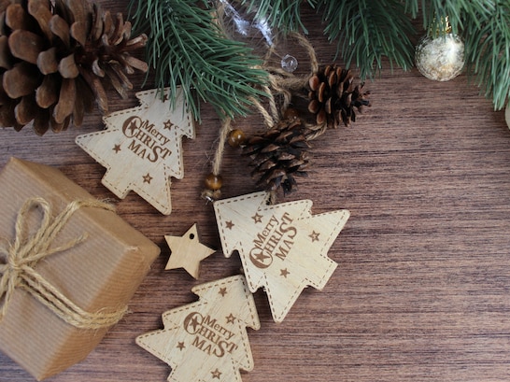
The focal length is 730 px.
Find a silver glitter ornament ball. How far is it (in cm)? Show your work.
Location: (440, 57)
Edges: (416, 63), (464, 51)
Size in the image = sqrt((464 - 416)**2 + (63 - 51)**2) = 49 px
Physical size ~ 2.7 cm
Depth = focal length * physical size / size in the image = 730 * 2.7 / 49 = 40.2 cm
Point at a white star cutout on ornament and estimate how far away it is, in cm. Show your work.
Location: (187, 251)
Edges: (185, 233), (193, 277)
Size in the image = sqrt((193 - 185)**2 + (277 - 233)**2) = 45 px
Physical size ~ 2.6 cm
Depth = focal length * physical size / size in the image = 730 * 2.6 / 45 = 42.2 cm
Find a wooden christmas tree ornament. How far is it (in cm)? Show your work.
Location: (279, 245)
Edges: (214, 203), (329, 277)
Size in the image = sqrt((329 - 214)**2 + (277 - 203)**2) = 137 px
Physical size ~ 7.7 cm
Depth = focal length * physical size / size in the image = 730 * 7.7 / 137 = 41.0 cm
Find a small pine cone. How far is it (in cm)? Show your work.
Location: (278, 155)
Edges: (264, 190), (296, 118)
Size in the image = sqrt((296 - 264)**2 + (190 - 118)**2) = 79 px
Physical size ~ 4.2 cm
Depth = focal length * physical size / size in the image = 730 * 4.2 / 79 = 38.8 cm
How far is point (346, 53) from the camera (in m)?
0.416
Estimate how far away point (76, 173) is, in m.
0.430
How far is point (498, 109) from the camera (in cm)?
40.6
